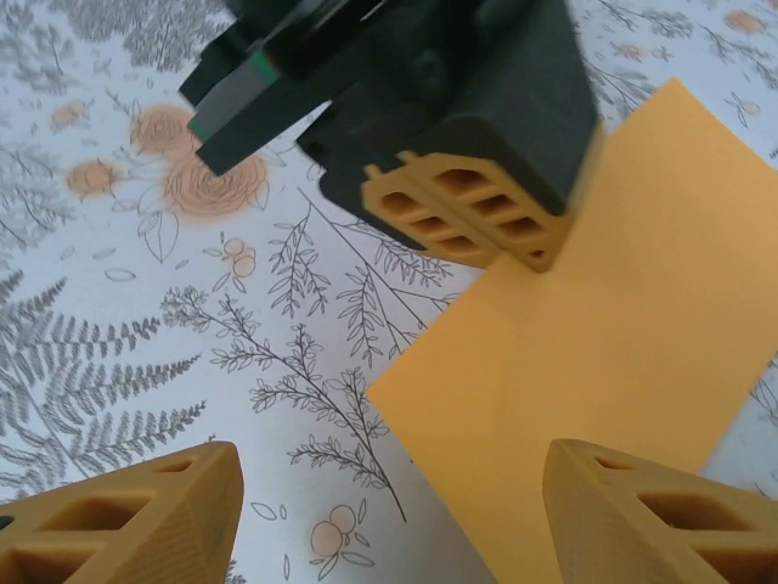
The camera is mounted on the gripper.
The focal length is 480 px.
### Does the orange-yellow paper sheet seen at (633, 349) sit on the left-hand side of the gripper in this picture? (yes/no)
No.

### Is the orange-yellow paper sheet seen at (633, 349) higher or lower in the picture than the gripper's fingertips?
Higher.

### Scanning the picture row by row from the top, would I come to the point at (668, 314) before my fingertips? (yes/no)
Yes.

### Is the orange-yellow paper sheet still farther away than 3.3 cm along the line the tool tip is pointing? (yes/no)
Yes.

